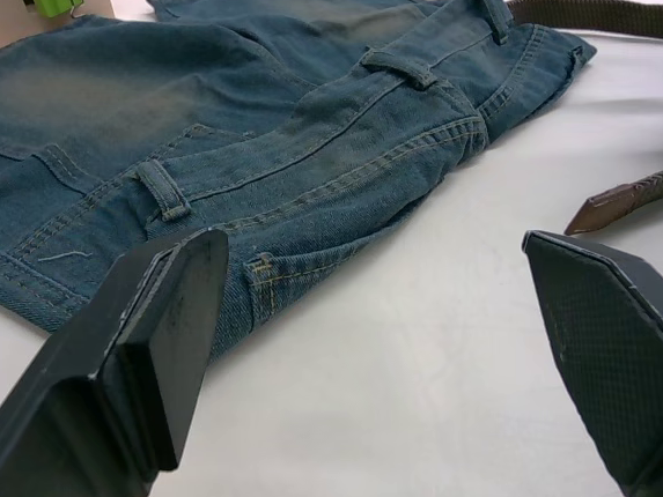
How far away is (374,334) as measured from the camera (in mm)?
205

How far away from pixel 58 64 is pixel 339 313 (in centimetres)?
32.0

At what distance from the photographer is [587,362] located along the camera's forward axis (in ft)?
0.253

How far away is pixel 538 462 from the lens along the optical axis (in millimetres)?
163

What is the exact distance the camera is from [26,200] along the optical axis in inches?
10.15

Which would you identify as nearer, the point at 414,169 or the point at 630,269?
the point at 630,269

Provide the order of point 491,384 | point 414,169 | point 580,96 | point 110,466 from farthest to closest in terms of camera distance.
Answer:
point 580,96 → point 414,169 → point 491,384 → point 110,466

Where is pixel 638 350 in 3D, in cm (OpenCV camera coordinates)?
(4.4, 1.5, 6.5)

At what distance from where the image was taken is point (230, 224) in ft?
0.749

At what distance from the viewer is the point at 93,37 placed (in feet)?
1.195

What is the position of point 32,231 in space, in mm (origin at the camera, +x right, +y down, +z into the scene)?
(-158, -9, 241)

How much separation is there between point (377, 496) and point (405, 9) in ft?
1.494

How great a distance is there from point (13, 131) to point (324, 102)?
21.1cm

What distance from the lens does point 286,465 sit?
0.163m

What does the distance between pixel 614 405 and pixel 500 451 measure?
110 millimetres

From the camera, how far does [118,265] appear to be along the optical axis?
73 millimetres

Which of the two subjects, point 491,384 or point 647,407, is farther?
point 491,384

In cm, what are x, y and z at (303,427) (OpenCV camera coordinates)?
(-1.1, 6.8, 17.4)

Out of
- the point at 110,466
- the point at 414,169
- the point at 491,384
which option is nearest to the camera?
the point at 110,466

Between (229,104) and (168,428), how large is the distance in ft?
0.984

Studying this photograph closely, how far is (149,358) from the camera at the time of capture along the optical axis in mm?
60

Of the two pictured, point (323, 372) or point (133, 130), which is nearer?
point (323, 372)

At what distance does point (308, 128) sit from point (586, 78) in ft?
0.847
